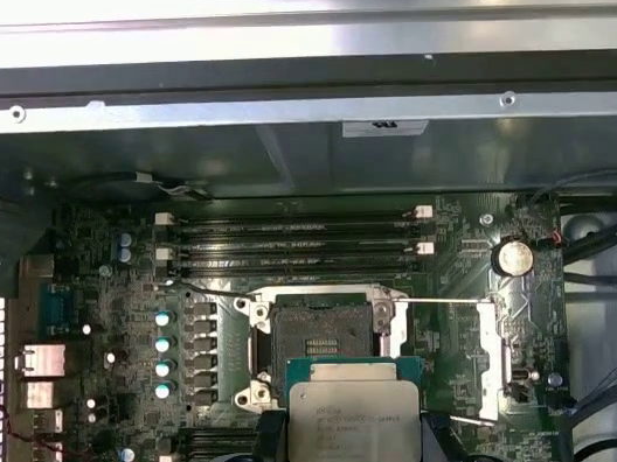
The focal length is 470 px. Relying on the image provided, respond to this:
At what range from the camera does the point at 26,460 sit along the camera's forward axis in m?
0.25

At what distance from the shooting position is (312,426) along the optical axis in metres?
0.15

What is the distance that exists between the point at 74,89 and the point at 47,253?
0.17 meters

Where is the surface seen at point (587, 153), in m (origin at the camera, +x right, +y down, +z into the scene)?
(0.123, -0.034, 0.201)

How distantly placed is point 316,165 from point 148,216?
0.12 meters

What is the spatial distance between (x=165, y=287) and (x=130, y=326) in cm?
3.2

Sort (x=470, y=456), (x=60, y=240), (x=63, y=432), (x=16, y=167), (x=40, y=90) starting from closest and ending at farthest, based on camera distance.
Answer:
(x=470, y=456) < (x=40, y=90) < (x=16, y=167) < (x=63, y=432) < (x=60, y=240)

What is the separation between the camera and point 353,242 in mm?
272

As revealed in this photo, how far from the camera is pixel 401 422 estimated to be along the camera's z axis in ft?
0.48

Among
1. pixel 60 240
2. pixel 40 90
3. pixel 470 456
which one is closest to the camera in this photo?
pixel 470 456

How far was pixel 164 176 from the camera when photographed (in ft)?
0.79

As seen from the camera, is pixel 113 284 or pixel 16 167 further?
pixel 113 284

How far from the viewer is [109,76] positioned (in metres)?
0.13

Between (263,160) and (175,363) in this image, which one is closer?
(263,160)

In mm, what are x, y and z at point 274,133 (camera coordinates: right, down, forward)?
(-13, -36, 173)

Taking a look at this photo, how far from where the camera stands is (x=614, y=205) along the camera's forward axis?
0.924 feet

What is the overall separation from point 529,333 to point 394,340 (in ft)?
0.26

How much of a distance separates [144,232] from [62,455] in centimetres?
13.3

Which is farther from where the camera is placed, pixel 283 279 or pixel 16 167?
pixel 283 279

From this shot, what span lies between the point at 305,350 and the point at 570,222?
183mm

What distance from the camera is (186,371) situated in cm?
27.1

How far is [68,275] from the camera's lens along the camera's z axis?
27.8cm

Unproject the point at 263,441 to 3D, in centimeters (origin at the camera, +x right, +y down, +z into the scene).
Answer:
(-1.3, 6.0, 12.9)
